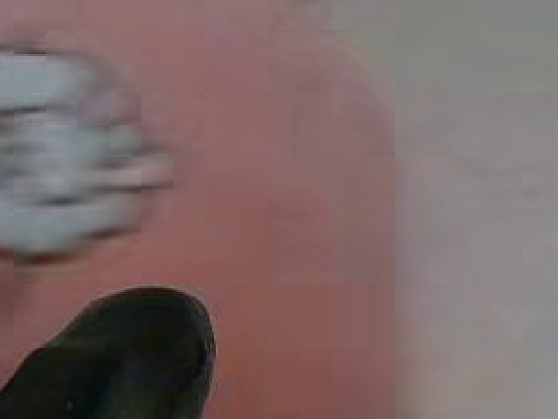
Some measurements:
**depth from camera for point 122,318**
9.3 centimeters

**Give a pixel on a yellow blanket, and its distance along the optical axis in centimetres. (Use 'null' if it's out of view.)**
null

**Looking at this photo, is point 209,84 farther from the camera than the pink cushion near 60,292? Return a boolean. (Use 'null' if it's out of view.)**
True

